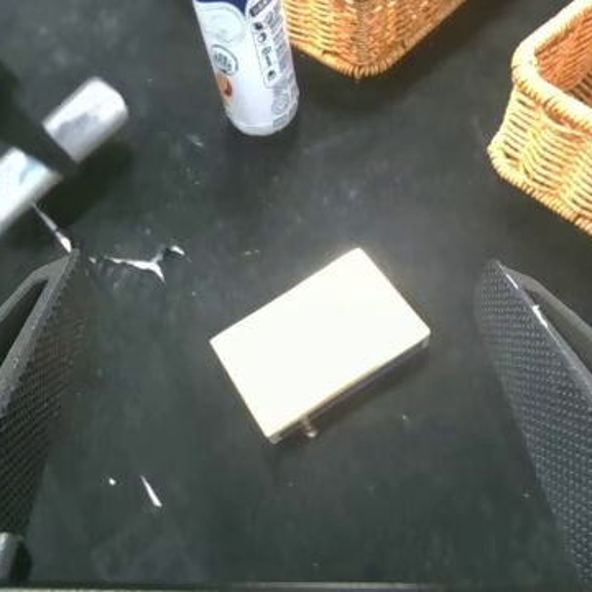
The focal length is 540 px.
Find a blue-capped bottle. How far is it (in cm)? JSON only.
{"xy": [254, 76], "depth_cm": 32.3}
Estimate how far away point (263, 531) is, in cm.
25.7
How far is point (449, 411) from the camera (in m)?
0.261
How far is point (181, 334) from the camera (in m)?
0.315
